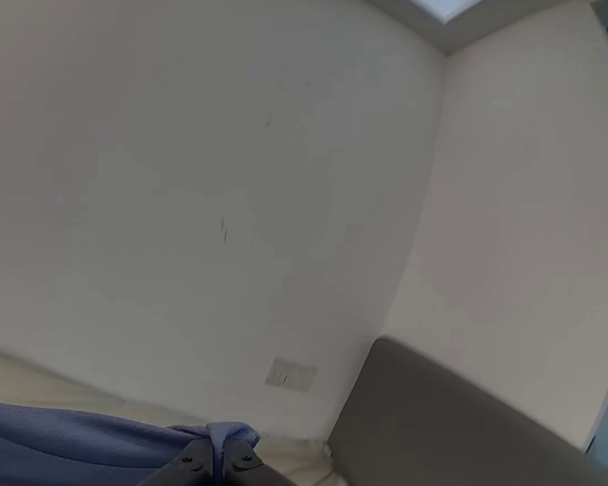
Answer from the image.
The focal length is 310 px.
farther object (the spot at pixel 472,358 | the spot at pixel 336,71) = The spot at pixel 336,71
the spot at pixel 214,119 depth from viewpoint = 94 cm
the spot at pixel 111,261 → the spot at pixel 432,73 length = 153 cm
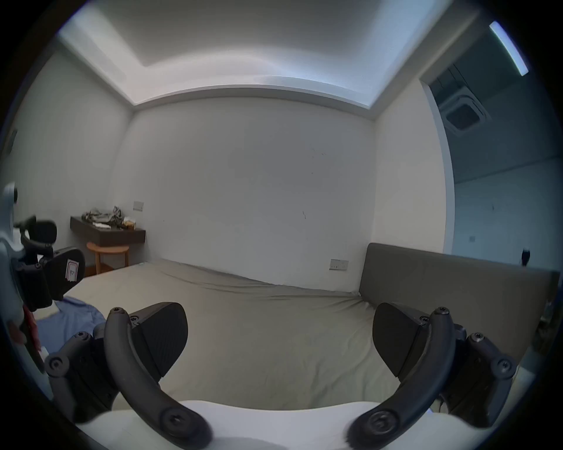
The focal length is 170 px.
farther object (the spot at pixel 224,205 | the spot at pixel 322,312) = The spot at pixel 224,205
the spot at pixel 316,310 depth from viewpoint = 101 cm
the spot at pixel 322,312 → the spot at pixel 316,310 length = 5 cm
